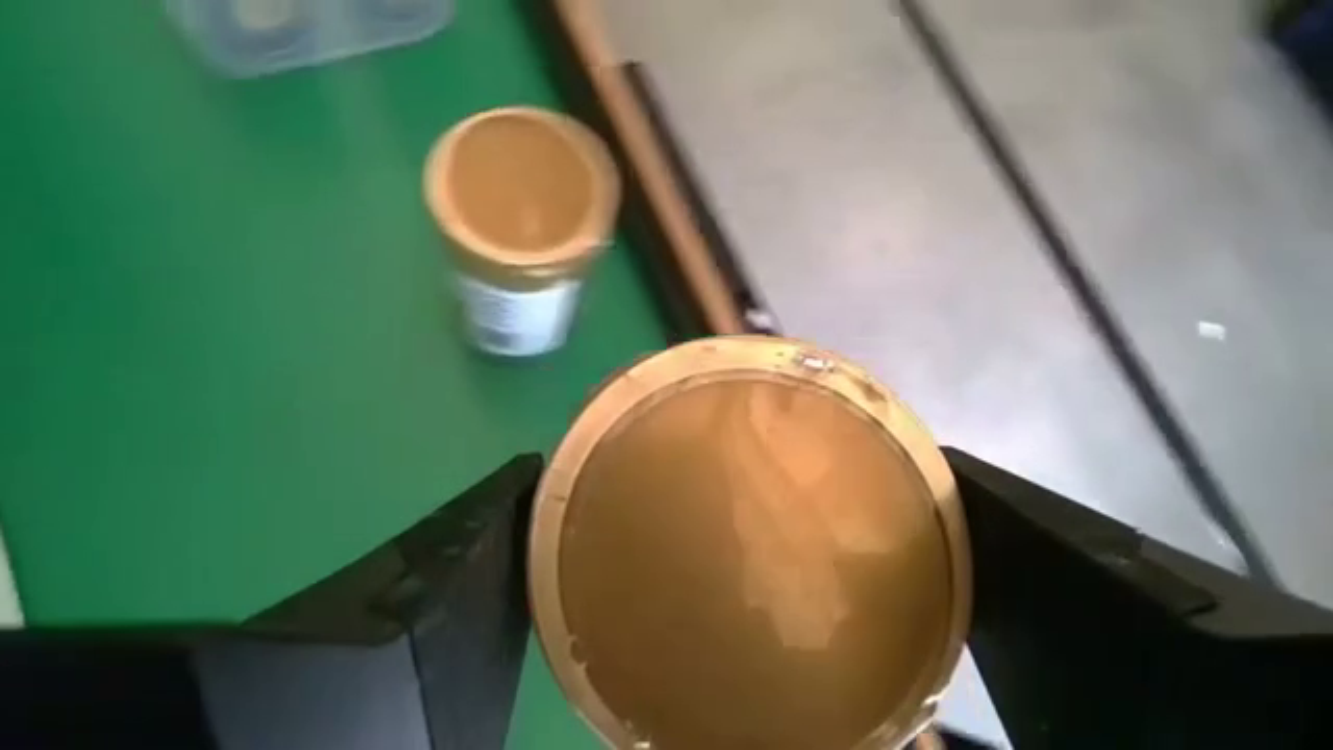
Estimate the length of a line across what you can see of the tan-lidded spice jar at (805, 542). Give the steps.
Physical size ≈ 5.7 cm
Opposite edges: (530, 542), (969, 542)
Size in the image = 969 - 530 = 439 px
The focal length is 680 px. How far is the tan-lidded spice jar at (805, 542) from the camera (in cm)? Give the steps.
Distance = focal length × physical size / size in the image = 680 × 5.7 / 439 = 8.8 cm
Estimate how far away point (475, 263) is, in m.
0.216
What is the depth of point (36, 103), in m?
0.299
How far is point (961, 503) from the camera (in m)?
0.090
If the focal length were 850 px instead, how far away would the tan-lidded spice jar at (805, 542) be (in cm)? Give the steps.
Distance = focal length × physical size / size in the image = 850 × 5.7 / 439 = 11.0 cm
